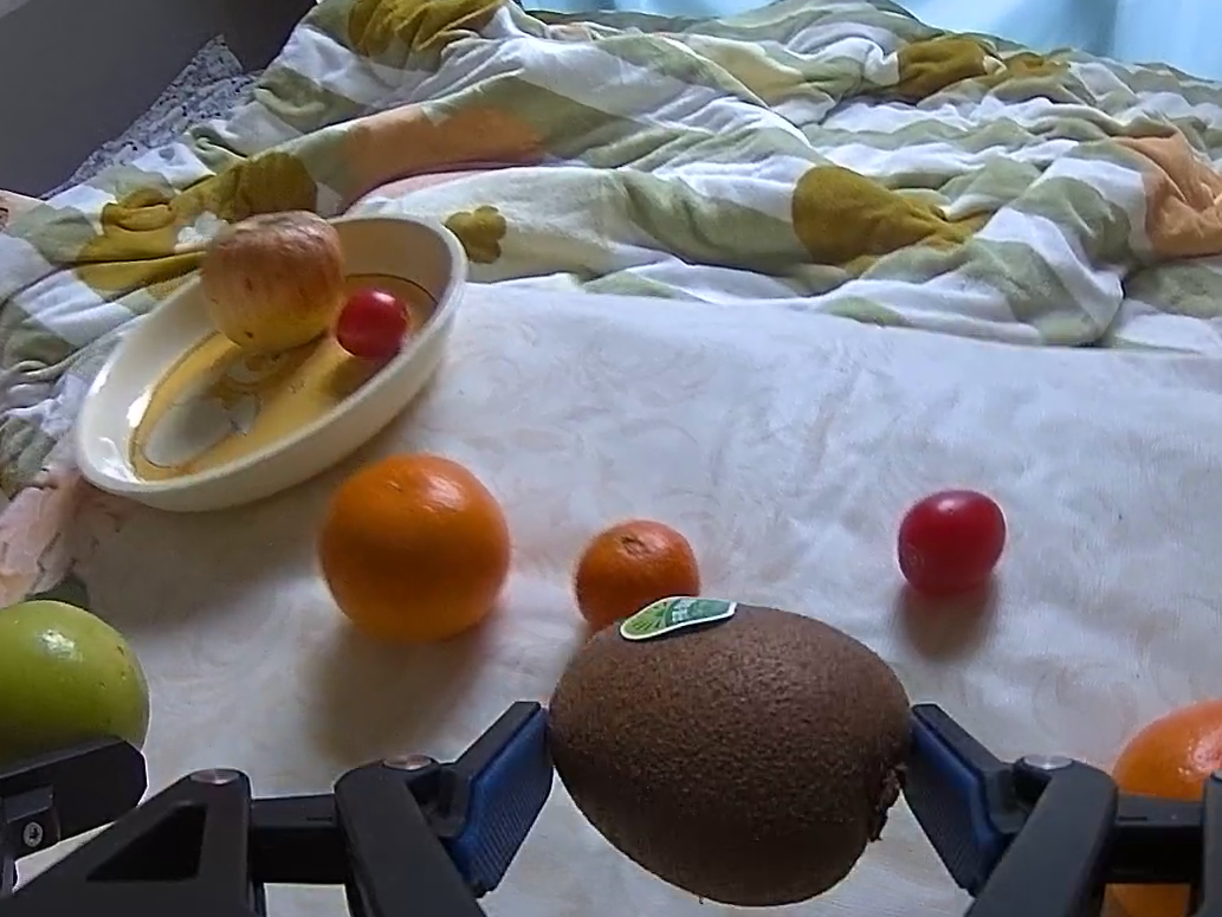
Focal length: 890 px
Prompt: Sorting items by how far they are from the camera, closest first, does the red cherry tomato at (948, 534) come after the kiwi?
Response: yes

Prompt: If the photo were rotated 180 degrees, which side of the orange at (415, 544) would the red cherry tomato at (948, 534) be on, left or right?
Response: left

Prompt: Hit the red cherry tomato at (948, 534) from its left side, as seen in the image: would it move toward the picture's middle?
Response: no

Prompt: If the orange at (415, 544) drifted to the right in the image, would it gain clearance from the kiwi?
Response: no

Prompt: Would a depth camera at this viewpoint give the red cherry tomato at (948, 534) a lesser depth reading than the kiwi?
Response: no

